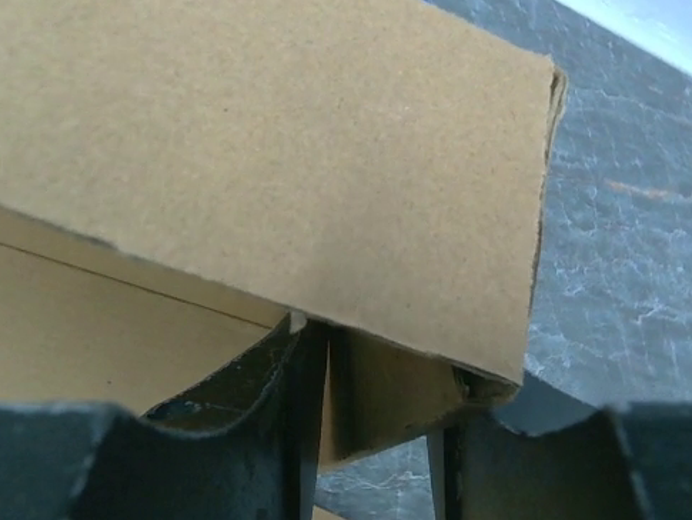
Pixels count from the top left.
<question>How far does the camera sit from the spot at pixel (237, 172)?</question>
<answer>7.5 centimetres</answer>
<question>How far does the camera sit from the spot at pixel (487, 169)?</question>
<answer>8.3 centimetres</answer>
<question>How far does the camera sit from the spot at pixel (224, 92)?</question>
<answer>7.8 centimetres</answer>
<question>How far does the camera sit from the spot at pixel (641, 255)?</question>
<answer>34.1 centimetres</answer>
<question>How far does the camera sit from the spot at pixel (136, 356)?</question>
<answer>22.8 centimetres</answer>
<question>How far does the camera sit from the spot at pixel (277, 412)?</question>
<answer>7.7 centimetres</answer>
